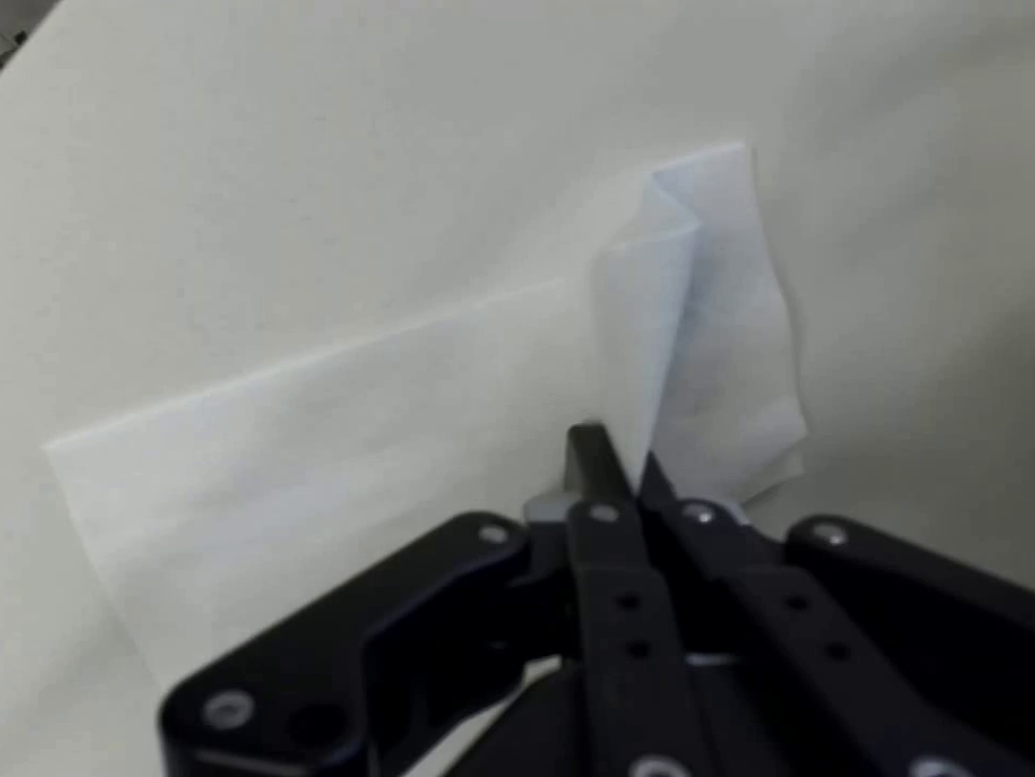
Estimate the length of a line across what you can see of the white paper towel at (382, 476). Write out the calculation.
Physical size ≈ 17.1 cm
Endpoints: (111, 598), (782, 297)
Size in the image = √((782 − 111)² + (598 − 297)²) = 735 px
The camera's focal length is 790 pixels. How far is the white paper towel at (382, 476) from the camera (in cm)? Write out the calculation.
Distance from the camera = focal length × physical size / size in the image = 790 × 17.1 / 735 = 18.4 cm
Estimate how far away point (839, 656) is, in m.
0.088
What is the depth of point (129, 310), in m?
0.169
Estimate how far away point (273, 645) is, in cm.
9.6
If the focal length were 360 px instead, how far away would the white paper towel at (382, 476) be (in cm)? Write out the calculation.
Distance from the camera = focal length × physical size / size in the image = 360 × 17.1 / 735 = 8.4 cm
